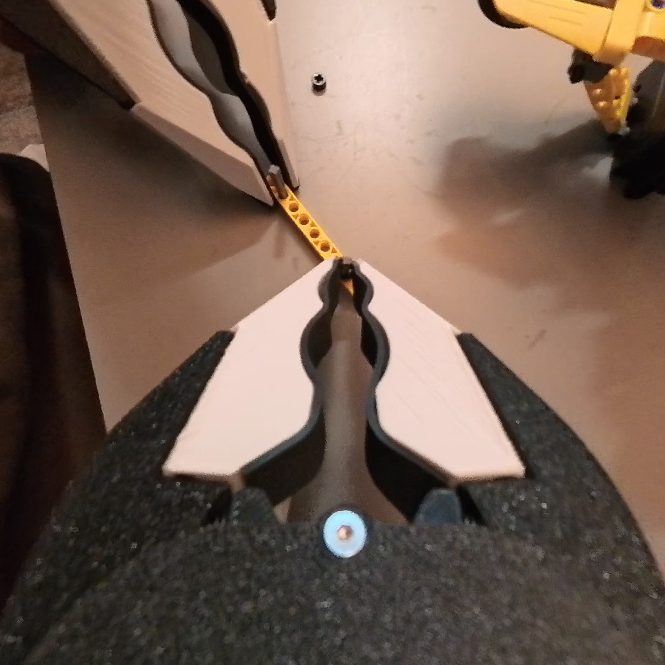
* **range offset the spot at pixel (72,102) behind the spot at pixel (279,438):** 11.3 centimetres
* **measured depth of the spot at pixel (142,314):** 17.6 centimetres
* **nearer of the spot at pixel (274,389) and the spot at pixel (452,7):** the spot at pixel (274,389)
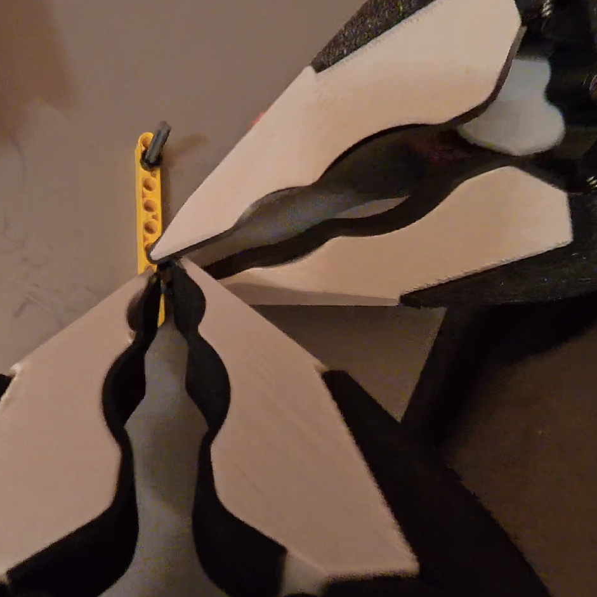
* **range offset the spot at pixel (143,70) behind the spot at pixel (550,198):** 5.4 centimetres
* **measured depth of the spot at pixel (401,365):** 21.7 centimetres
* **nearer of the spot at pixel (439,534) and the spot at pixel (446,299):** the spot at pixel (439,534)
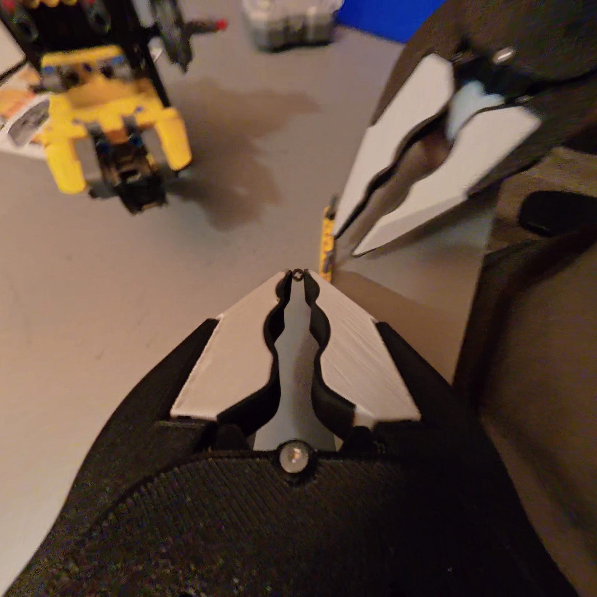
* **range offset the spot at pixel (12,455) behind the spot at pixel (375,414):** 7.3 centimetres
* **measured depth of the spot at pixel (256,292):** 11.3 centimetres
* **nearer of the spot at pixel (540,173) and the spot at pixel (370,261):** the spot at pixel (370,261)
